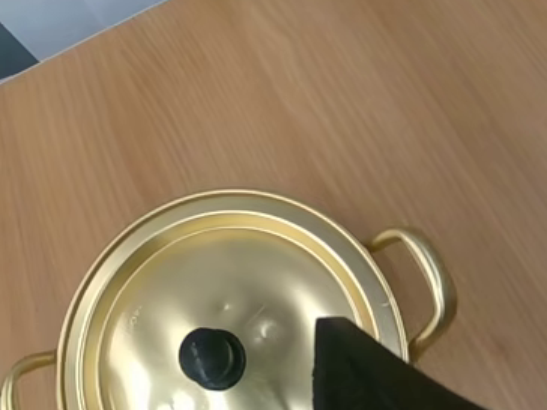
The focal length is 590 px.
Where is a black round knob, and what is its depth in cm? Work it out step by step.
Position in the image: (212, 352)
Opposite edges: (212, 329), (212, 389)
Size in pixels = 389 - 329 = 60 px
Real size ~ 2.6 cm
Distance from the camera = focal length * real size / size in pixels = 590 * 2.6 / 60 = 25.6 cm
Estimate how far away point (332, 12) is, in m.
0.42
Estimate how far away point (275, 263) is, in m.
0.30
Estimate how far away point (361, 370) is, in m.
0.09
